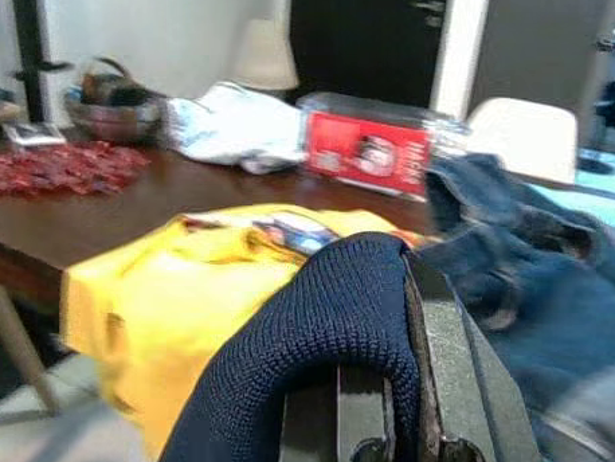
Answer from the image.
If you stretched a string from point (231, 388) straight to point (396, 408), how long would it be in cm? Round it.
Roughly 2 cm
Estimate the true distance between point (235, 302) and point (316, 379). Measure in cm. Round it.
Roughly 37 cm
If you stretched a string from point (181, 141) straight to point (261, 129), how long would it be in cm? Round it.
Roughly 13 cm
For this image, determine the depth of point (261, 129). Measure in cm. Round it.
Roughly 88 cm
What is the distance between the camera and point (231, 388) in cm? Round it.
Roughly 8 cm
What's the camera's distance to point (396, 408) in cm? Round it.
Roughly 7 cm
Where along the depth axis is point (316, 379), counting from the camera in cm? Round it.
Roughly 8 cm
What's the range from the camera to point (181, 141) in cm? Round it.
Roughly 85 cm
